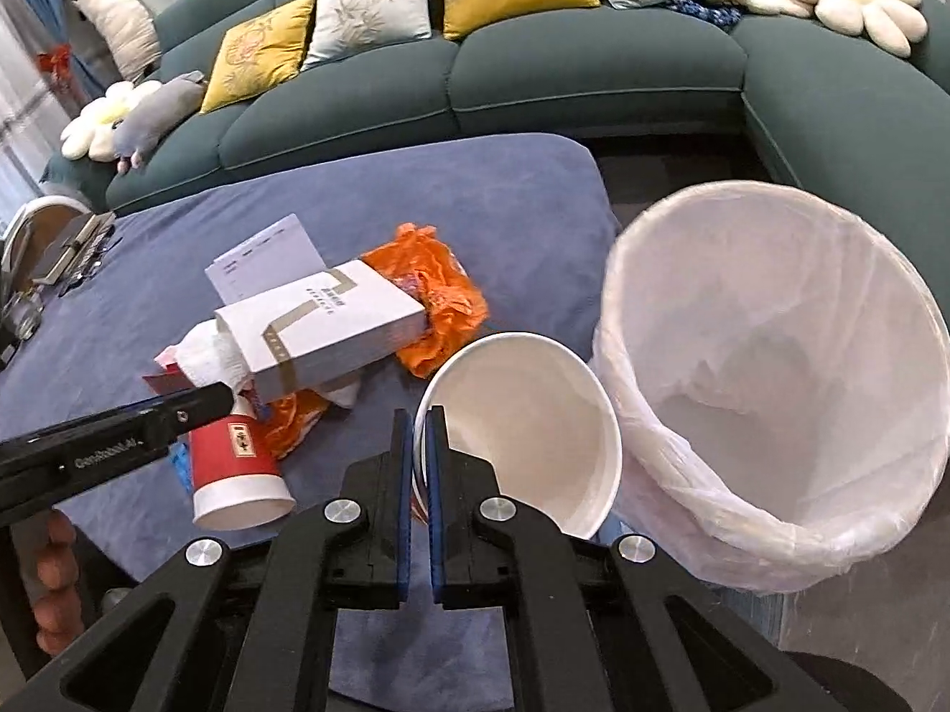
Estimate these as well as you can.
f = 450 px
- Should a person facing the camera turn right to look at the white box seen at (310, 331)?
1. yes
2. no
- 1
- Is the claim 'the white box seen at (310, 331) is not on the right side of the photo' correct?
1. no
2. yes
- 2
- Looking at this photo's reflection in a mirror, which side of the picture is the white plastic bag seen at (773, 361) on, left or right?
1. left
2. right
- 1
